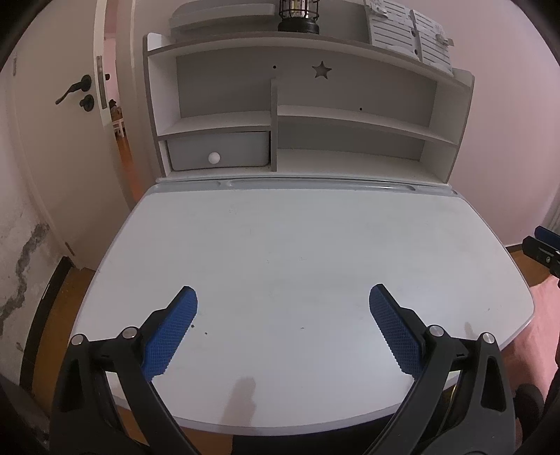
pale grey desk pixel - (298, 245)
the spot at (158, 156) distance to camera - 40.4cm
the spot at (182, 64) or the spot at (299, 277) farther away - The spot at (182, 64)
the spot at (376, 355) to the white hutch @ (304, 116) straight line - 40.6cm
viewer distance to the small drawer - 42.5cm
